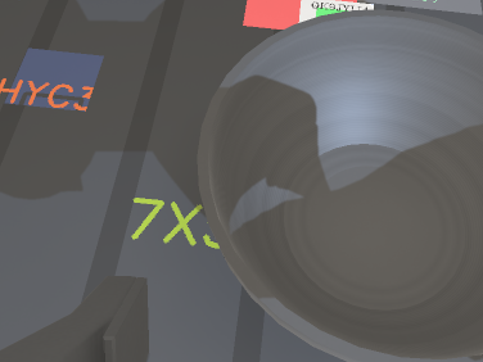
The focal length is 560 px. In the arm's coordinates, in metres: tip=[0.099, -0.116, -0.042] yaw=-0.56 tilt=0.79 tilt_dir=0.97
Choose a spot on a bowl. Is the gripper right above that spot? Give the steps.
Bowl: pixel (400, 188)
Spot straight below the gripper: (316, 334)
Gap right in the picture ~ 0.037 m
Gap up in the picture ~ 0.067 m
Picture right, in the arm's axes = (cos(yaw), sin(yaw)) = (cos(-0.56), sin(-0.56)) = (0.847, -0.531)
Picture up, in the arm's axes = (-sin(yaw), cos(yaw)) = (0.531, 0.847)
Move = gap right * picture right + gap up * picture up = 0.037 * (0.847, -0.531) + 0.067 * (0.531, 0.847) = (0.067, 0.037) m
Target = tip + move = (0.099, -0.116) + (0.067, 0.037) = (0.166, -0.079) m
Length of the move = sqrt(0.067**2 + 0.037**2) = 0.077 m
Lined up (within 0.02 m)? 0.077 >= 0.02, so no
